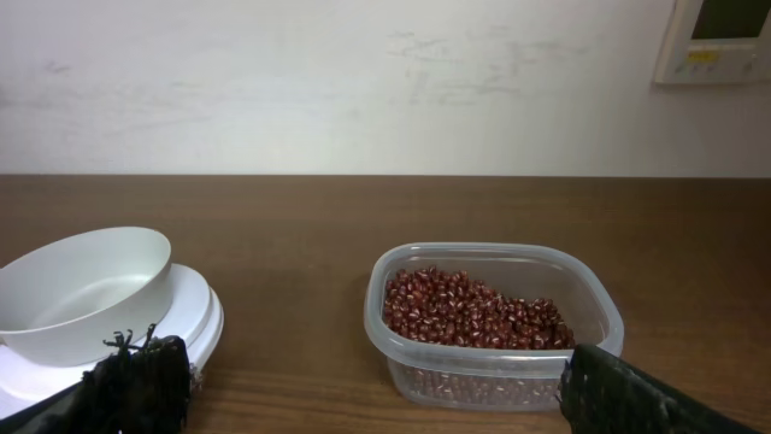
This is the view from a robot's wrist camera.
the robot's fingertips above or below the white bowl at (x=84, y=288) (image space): below
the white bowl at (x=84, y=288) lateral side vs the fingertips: left
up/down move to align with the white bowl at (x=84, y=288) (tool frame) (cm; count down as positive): 12
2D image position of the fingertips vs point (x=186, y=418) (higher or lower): higher
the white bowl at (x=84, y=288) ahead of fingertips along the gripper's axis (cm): 20
